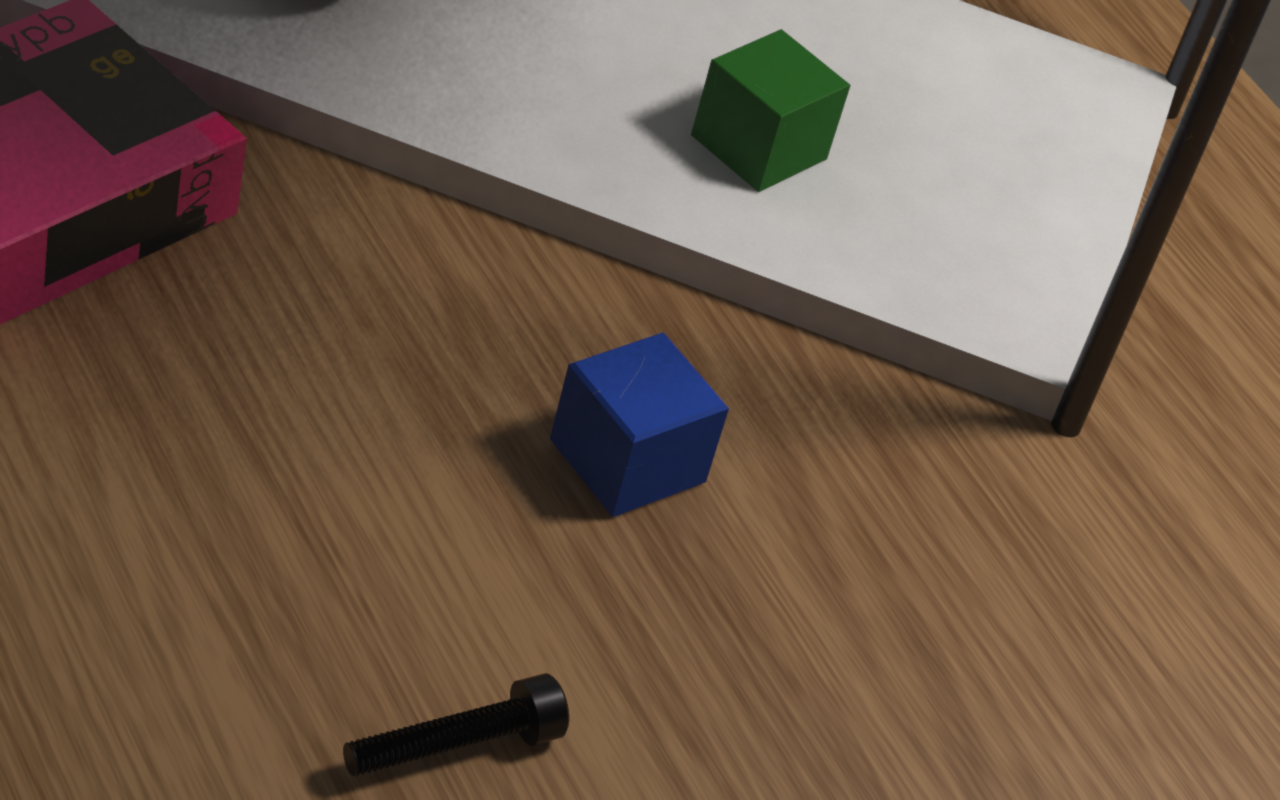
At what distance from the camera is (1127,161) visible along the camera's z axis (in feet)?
2.692

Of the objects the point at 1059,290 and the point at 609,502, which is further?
the point at 1059,290

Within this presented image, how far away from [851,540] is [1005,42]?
0.685 ft

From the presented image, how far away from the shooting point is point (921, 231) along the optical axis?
780mm

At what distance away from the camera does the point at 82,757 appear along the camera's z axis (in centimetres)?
61.7

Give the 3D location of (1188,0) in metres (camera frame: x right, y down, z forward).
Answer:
(0.486, -0.354, 2.503)

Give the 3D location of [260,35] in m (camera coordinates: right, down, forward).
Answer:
(-0.105, -0.101, 0.783)

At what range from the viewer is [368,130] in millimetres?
765

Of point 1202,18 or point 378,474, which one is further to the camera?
point 1202,18

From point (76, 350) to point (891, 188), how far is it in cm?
23.3

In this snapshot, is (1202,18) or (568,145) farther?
(1202,18)

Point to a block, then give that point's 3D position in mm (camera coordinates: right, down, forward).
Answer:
[769, 109], at (35, -78, 761)

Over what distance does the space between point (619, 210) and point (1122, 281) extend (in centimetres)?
13.8

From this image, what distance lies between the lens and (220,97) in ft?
2.539

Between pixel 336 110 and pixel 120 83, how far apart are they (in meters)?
0.062

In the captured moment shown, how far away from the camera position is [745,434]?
728 millimetres

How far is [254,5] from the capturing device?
2.598ft

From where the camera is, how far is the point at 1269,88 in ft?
7.982
